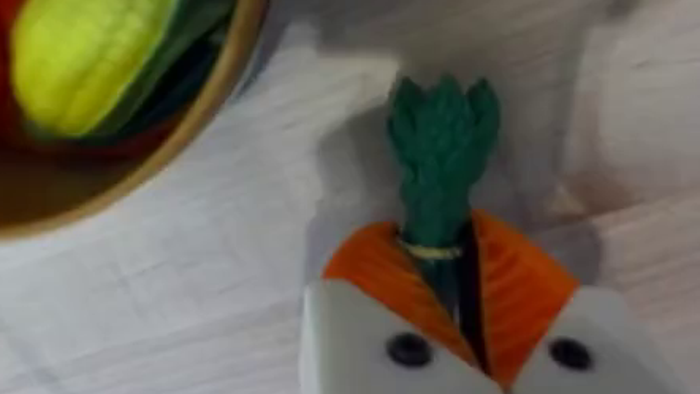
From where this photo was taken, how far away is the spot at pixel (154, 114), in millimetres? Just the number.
145
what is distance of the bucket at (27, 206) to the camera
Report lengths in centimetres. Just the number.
13.1
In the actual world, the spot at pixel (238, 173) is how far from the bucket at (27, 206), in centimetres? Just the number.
9.0
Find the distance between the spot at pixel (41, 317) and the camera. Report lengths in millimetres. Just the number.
229
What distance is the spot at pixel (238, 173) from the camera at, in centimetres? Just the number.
21.4
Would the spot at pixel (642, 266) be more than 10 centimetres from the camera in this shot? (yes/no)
yes
